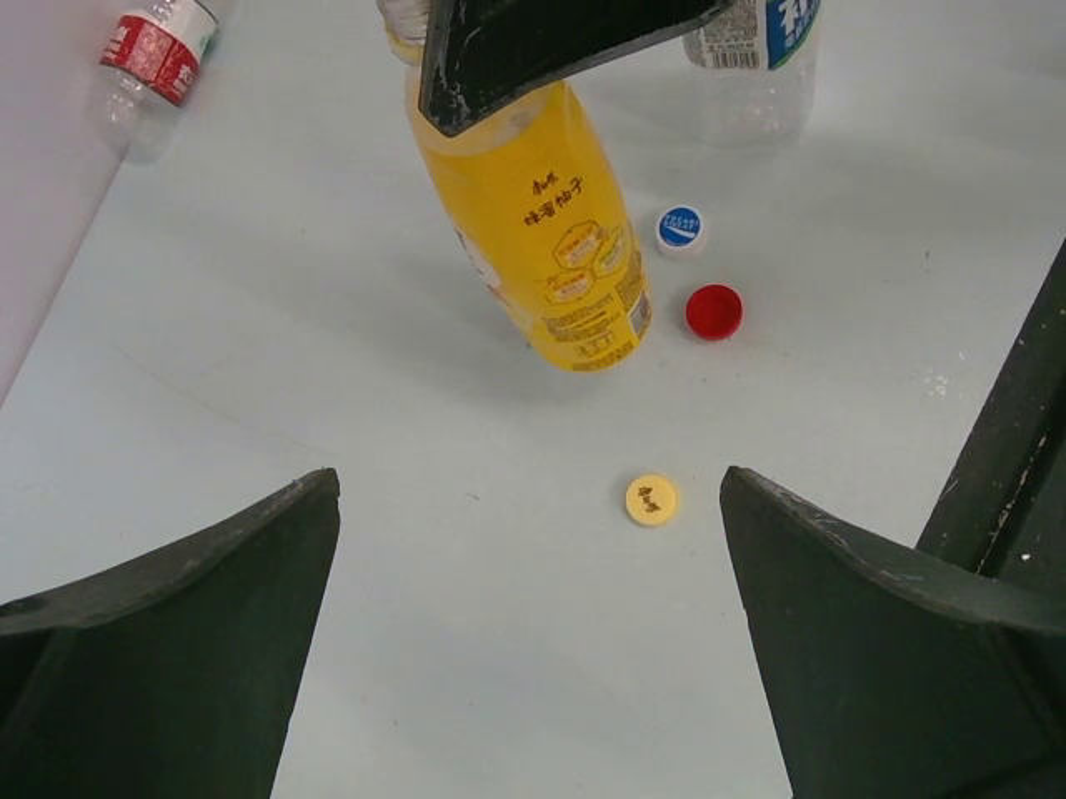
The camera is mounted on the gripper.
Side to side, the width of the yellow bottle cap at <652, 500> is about 1.2 in.
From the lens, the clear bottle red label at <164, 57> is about 21.0 in away.
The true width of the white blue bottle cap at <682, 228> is 1.1 in.
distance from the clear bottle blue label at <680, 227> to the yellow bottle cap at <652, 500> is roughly 6.5 in
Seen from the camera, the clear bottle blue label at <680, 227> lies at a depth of 15.5 in.
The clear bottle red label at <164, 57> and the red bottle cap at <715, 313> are 19.6 in apart.
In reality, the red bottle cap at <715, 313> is 1.2 in wide.
